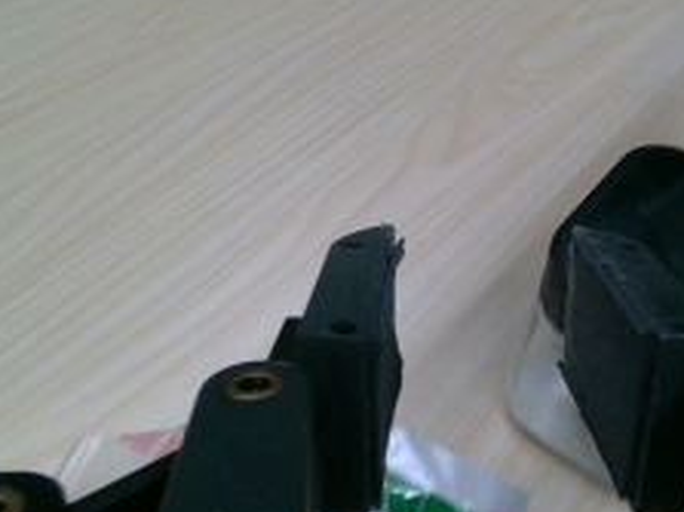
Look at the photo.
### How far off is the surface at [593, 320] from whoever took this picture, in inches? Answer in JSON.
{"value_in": 3.5}

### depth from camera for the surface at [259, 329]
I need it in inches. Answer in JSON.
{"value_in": 10.5}

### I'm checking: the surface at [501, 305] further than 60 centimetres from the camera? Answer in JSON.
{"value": false}

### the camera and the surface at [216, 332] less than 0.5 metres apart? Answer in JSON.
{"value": true}

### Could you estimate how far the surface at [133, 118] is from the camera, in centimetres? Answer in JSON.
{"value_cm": 34.8}

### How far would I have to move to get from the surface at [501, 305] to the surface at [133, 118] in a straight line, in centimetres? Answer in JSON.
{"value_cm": 20.4}

